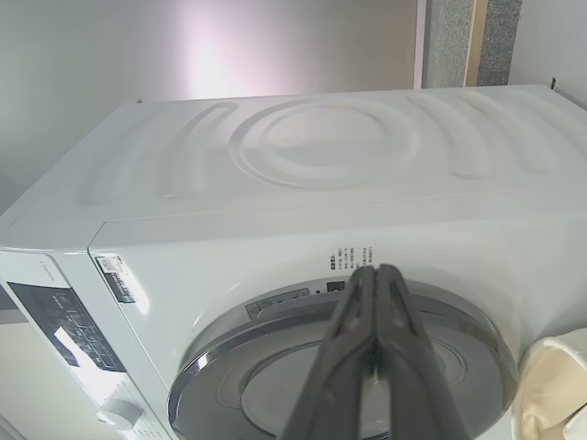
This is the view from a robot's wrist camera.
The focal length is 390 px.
washing machine in view: Yes.
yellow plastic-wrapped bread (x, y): Yellow plastic-wrapped bread not found.
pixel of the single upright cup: No single upright cup in this image.
